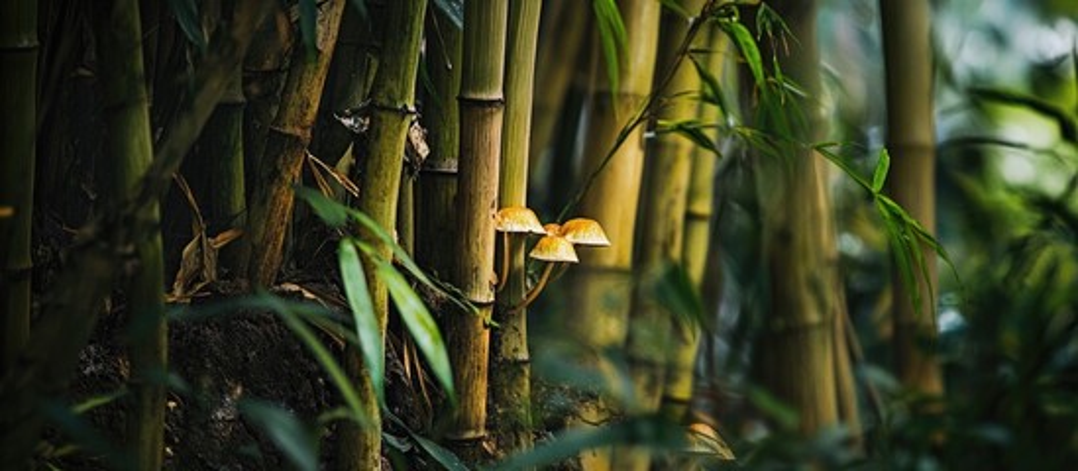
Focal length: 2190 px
spatial distance the pair of mushrooms at [548, 242] to the green bamboo cane at [698, 242]: 59 cm
width of the mushroom at [513, 226]: 4 cm
est. length of the mushroom at [513, 226]: 7 cm
estimated width of the green bamboo cane at [698, 242]: 3 cm
estimated width of the pair of mushrooms at [548, 242]: 9 cm
